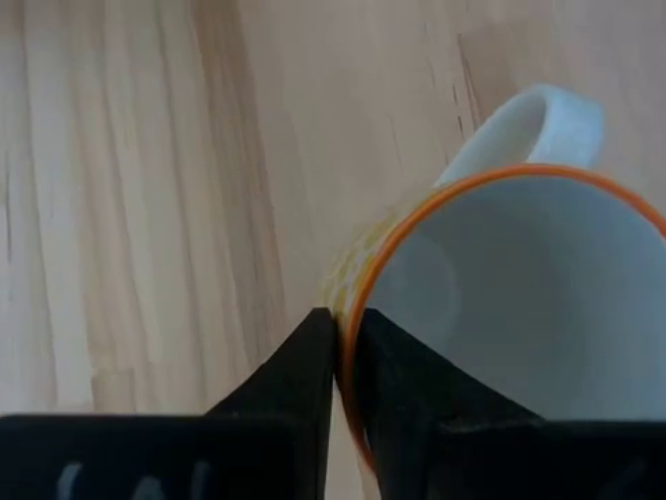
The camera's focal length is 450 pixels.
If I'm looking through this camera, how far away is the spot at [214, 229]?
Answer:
The depth of the spot at [214, 229] is 23.8 cm.
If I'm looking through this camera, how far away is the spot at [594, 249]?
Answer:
The depth of the spot at [594, 249] is 11.5 cm.
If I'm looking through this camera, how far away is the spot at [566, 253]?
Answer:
The depth of the spot at [566, 253] is 12.2 cm.
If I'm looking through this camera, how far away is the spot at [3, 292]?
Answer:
The depth of the spot at [3, 292] is 25.4 cm.
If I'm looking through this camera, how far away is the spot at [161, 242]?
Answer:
The depth of the spot at [161, 242] is 24.2 cm.
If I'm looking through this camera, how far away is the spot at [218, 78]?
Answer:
The depth of the spot at [218, 78] is 25.1 cm.
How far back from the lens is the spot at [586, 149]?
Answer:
From the lens, the spot at [586, 149] is about 11.4 cm away.
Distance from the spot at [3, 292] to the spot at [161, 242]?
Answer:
Measured point to point, the spot at [161, 242] and the spot at [3, 292] are 10.6 cm apart.
